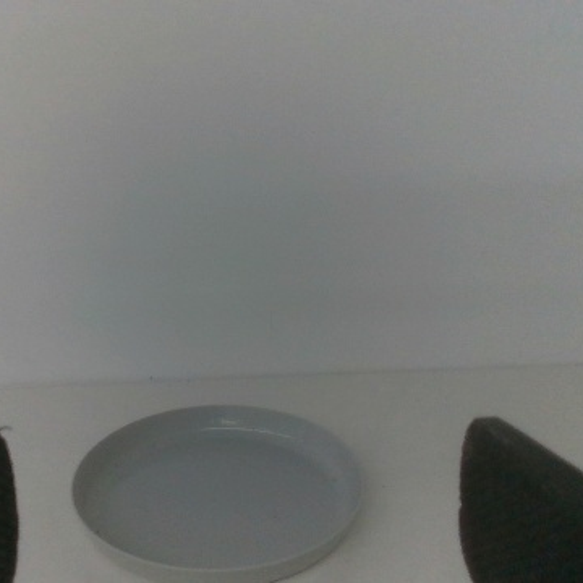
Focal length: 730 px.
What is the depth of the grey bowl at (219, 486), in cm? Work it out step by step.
True size ≈ 18.1 cm
Opposite edges: (73, 494), (360, 494)
Apparent size = 360 - 73 = 287 px
Distance = focal length · true size / apparent size = 730 · 18.1 / 287 = 46.0 cm
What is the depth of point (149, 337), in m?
0.640
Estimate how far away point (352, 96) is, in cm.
57.9
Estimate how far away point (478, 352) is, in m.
0.659
